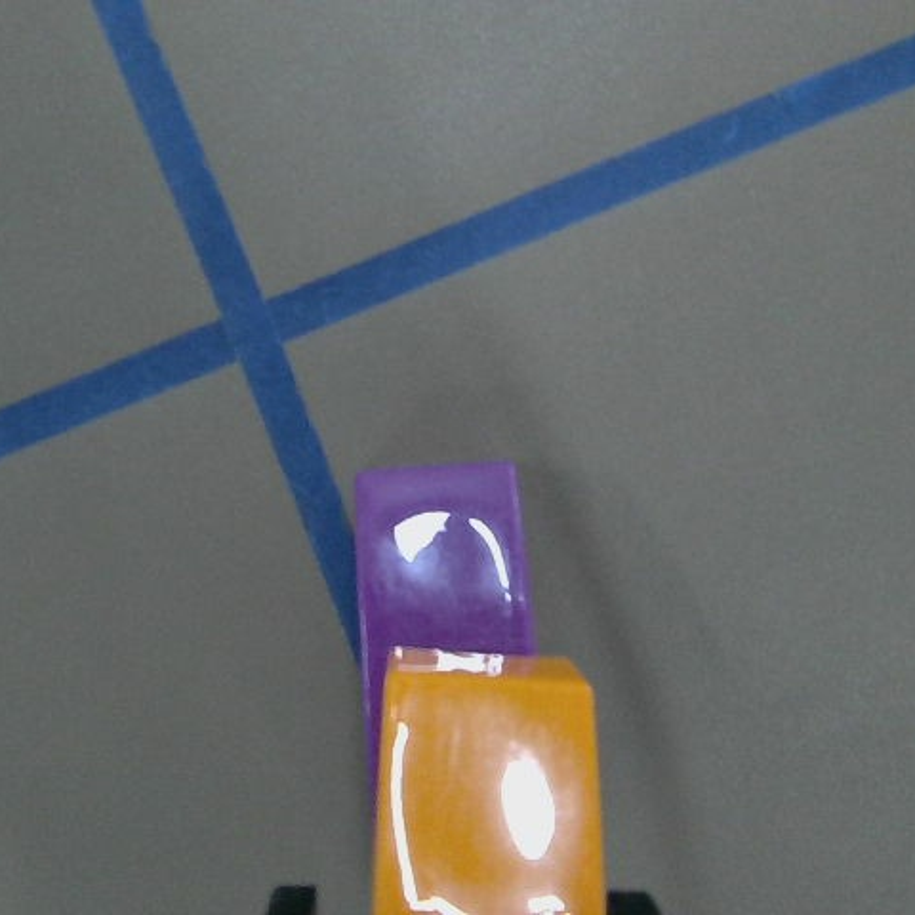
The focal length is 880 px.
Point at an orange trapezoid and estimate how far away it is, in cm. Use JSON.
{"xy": [487, 786], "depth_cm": 13.0}
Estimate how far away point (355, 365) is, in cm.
19.0
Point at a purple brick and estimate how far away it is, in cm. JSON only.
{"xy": [441, 563], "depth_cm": 16.4}
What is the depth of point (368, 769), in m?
0.188
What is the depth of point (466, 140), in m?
0.189
